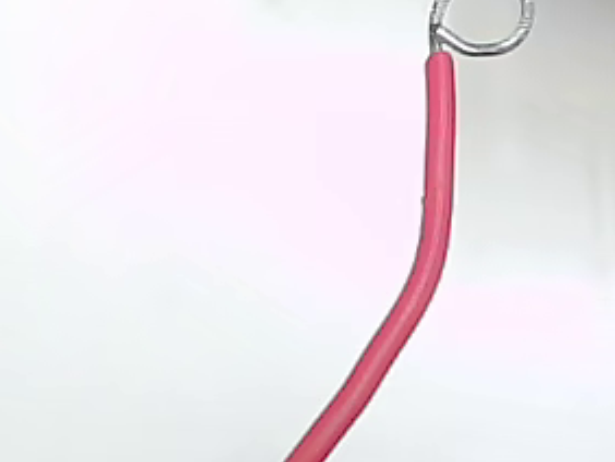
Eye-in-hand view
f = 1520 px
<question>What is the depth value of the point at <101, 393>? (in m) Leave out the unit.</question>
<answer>0.298</answer>
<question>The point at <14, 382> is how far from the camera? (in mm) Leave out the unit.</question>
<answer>299</answer>
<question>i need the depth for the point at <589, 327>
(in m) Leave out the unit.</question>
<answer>0.305</answer>
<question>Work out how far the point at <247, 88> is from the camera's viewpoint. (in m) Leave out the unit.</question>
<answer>0.331</answer>
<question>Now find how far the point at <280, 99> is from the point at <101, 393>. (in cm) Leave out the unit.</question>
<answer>7.7</answer>
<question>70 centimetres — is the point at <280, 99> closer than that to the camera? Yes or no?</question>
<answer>Yes.</answer>
